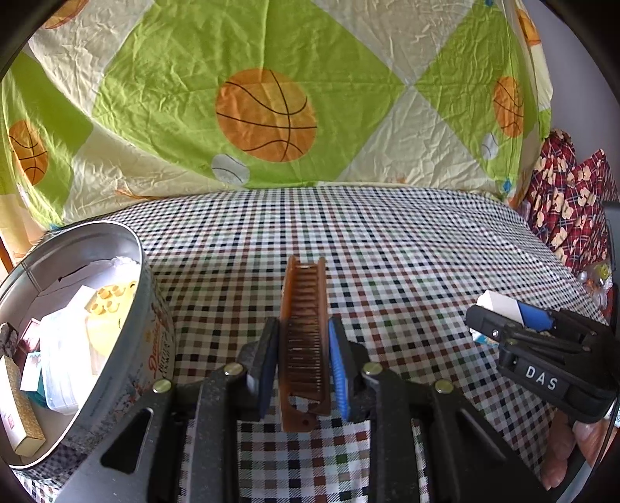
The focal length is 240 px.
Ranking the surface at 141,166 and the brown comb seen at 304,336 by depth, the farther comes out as the surface at 141,166.
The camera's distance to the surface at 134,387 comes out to 9 cm.
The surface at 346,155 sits 37 cm from the camera.
